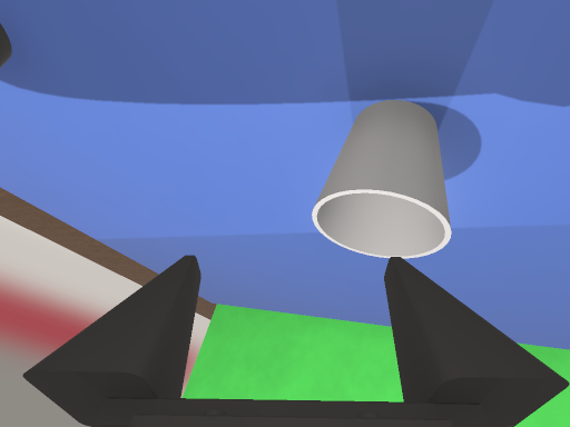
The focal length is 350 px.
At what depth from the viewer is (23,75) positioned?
0.959 ft

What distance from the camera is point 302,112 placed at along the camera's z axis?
0.242 metres

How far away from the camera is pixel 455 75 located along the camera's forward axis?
0.188 meters

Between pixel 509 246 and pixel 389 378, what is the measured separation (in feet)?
1.350

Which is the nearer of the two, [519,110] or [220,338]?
[519,110]

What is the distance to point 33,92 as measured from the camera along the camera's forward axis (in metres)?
0.311

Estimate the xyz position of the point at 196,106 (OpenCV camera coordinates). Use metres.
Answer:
(-0.068, -0.082, 0.267)

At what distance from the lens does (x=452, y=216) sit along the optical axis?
0.298 meters

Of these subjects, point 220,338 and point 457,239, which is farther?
point 220,338

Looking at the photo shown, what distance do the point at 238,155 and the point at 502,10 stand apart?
20.9 cm

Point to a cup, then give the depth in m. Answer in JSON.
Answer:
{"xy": [389, 166], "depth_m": 0.177}

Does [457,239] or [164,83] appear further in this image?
[457,239]

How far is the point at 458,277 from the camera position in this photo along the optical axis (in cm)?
39.6

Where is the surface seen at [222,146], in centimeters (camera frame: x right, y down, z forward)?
(-5.5, -5.9, 30.2)

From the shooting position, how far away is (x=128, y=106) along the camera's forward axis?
0.951 feet

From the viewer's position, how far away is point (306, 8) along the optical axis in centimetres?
17.9

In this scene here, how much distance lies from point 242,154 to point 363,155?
0.468 feet

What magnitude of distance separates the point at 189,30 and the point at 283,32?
0.059 meters
